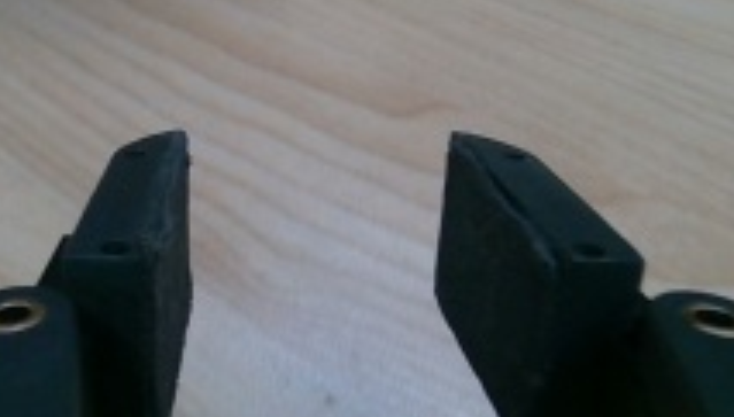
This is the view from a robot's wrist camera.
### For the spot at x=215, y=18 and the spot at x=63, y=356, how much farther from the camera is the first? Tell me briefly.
Something like 16 cm.

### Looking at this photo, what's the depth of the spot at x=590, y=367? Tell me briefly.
The spot at x=590, y=367 sits about 8 cm away.

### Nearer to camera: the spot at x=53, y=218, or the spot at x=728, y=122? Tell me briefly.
The spot at x=53, y=218 is closer to the camera.

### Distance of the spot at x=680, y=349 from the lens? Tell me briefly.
That's 7 cm.

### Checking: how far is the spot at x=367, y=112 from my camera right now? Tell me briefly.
Around 20 cm.

